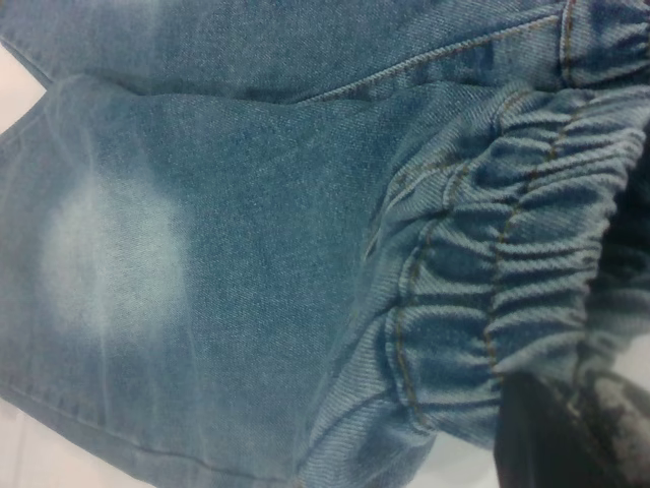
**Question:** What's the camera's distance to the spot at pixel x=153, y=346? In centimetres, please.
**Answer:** 32.7

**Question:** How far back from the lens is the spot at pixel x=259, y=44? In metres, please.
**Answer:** 0.279

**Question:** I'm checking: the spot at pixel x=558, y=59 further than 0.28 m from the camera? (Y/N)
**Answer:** N

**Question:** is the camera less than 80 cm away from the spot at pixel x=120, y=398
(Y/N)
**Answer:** Y

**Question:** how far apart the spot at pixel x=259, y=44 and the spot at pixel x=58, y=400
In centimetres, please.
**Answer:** 25.6

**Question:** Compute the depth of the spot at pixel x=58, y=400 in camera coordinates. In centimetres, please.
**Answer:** 39.0

